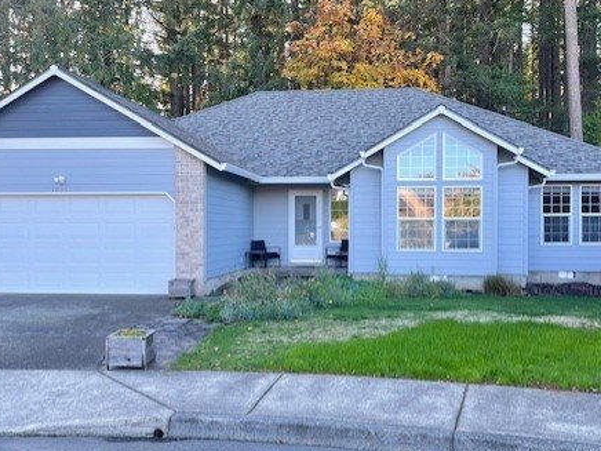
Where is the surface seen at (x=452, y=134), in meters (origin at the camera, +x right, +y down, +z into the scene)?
(3.48, -2.07, 15.51)

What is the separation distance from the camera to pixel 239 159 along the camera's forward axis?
63.2 feet

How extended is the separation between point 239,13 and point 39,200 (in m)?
18.6

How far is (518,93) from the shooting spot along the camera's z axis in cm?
2985

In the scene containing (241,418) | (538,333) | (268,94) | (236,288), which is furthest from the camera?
(268,94)

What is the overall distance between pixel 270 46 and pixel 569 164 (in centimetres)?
1833

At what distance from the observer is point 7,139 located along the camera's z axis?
15.1 meters

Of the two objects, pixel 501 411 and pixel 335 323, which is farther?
pixel 335 323

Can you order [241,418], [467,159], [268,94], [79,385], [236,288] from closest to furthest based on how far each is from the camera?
1. [241,418]
2. [79,385]
3. [236,288]
4. [467,159]
5. [268,94]

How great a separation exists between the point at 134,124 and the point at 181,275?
338 centimetres

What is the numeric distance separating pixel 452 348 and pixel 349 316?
309 cm

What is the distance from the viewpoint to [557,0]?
3170 cm

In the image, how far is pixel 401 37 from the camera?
2906 cm

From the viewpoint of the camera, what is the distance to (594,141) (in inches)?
1112

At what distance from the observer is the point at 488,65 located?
103ft

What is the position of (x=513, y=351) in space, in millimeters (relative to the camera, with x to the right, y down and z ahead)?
(2665, 1570, 8431)

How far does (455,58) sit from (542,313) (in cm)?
2004

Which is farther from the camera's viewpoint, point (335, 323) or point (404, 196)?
point (404, 196)

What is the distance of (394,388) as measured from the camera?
23.2ft

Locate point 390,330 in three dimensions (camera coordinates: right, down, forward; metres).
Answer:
(1.35, 1.56, 10.10)

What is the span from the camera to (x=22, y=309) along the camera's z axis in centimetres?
1275

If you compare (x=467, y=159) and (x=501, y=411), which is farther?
(x=467, y=159)

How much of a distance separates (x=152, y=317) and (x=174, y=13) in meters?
23.8
